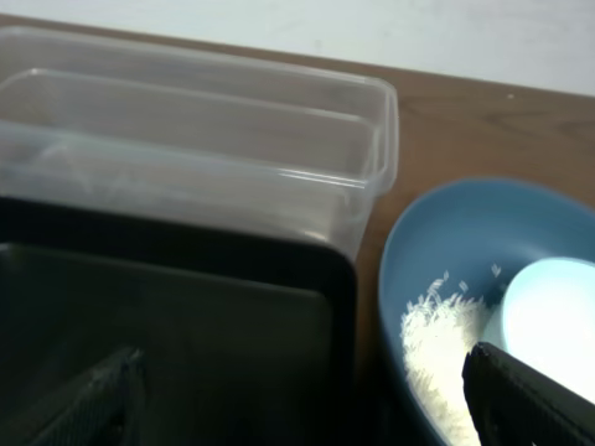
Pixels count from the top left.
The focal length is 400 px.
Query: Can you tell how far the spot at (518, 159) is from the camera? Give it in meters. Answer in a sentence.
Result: The depth is 0.426 m.
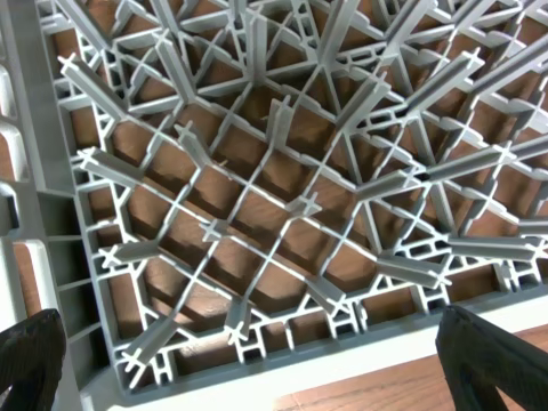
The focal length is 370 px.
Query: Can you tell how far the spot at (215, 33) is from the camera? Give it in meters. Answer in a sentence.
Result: The depth is 0.281 m.
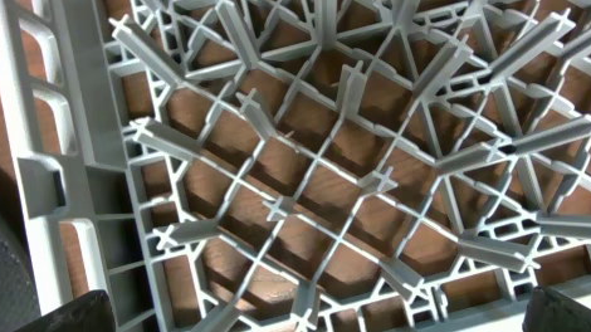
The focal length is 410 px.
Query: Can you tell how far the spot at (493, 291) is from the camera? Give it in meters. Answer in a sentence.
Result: The depth is 0.265 m.
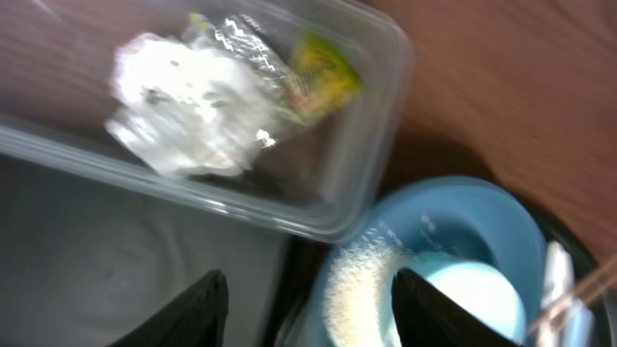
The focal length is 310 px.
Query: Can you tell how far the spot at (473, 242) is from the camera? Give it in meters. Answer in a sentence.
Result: The depth is 0.283 m.
